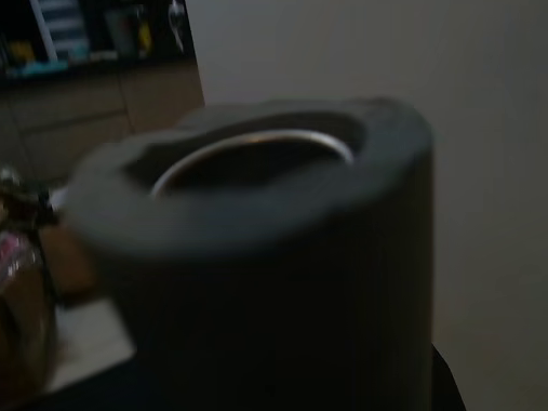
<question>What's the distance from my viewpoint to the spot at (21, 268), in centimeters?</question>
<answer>~116 cm</answer>
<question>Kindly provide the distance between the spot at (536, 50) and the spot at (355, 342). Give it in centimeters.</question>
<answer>~44 cm</answer>
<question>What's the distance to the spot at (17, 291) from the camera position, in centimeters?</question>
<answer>~113 cm</answer>
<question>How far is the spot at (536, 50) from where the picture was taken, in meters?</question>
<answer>~0.42 m</answer>
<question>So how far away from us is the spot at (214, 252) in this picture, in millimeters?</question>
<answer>~127 mm</answer>
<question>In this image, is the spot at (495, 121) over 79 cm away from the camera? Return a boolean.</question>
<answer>false</answer>
